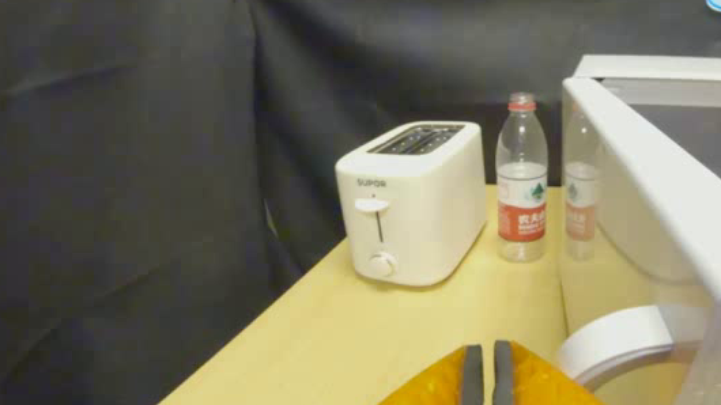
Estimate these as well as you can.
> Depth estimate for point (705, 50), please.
The depth is 54.5 centimeters.
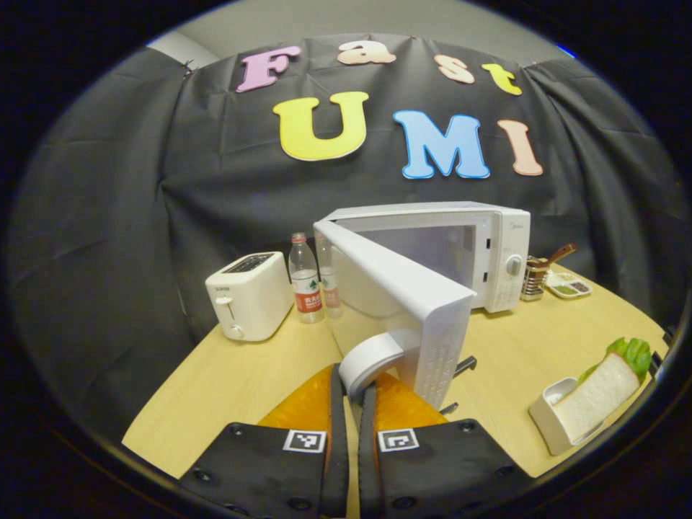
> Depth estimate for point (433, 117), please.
The depth is 67.2 centimeters.
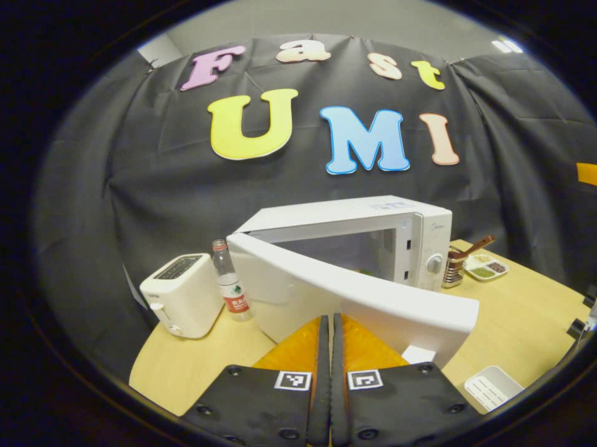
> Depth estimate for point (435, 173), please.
The depth is 71.8 centimeters.
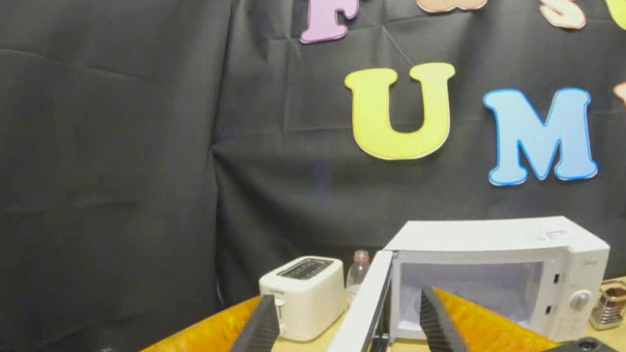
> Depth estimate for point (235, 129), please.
The depth is 109.5 centimeters.
